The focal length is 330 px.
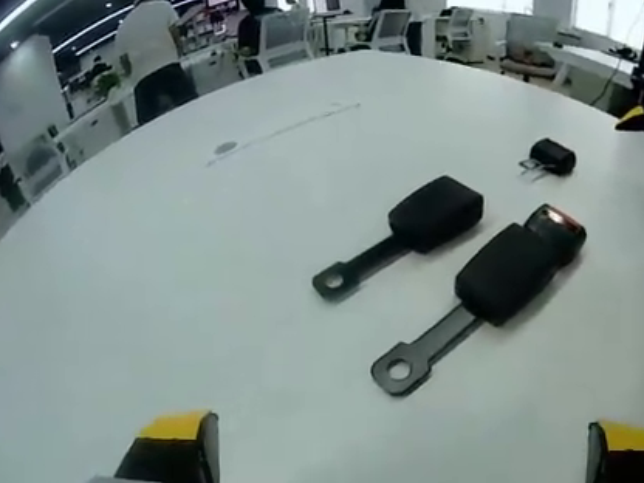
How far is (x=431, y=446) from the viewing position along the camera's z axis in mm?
147

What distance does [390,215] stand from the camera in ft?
0.852

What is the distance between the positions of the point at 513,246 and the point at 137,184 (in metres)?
0.518

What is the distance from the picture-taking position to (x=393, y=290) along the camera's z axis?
0.763 ft

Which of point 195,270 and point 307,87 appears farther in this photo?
point 307,87

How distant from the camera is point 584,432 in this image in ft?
0.399

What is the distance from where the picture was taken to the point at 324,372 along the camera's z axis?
19.5cm

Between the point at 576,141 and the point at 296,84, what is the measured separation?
1.955 feet

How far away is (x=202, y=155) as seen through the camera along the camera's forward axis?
1.589ft

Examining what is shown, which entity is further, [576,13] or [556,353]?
[576,13]

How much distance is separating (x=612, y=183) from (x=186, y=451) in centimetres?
47.1

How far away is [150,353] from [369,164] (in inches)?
11.60

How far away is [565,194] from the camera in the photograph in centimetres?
28.2

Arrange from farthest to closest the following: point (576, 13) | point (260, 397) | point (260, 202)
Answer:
point (576, 13) > point (260, 202) > point (260, 397)

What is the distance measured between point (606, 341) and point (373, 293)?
7.05 inches

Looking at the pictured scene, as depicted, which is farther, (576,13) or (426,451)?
(576,13)

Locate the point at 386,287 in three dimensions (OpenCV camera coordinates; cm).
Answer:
(4.7, 3.4, 23.6)

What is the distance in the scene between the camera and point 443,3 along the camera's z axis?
3699 millimetres

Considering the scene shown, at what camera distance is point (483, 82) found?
0.595m

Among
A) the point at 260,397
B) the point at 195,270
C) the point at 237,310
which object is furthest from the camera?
the point at 195,270

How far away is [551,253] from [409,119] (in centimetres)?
32.6

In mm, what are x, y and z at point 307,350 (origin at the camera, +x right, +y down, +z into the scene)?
(-12, 71, 209)

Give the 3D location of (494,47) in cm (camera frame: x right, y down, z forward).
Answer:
(213.4, -272.3, 342.5)
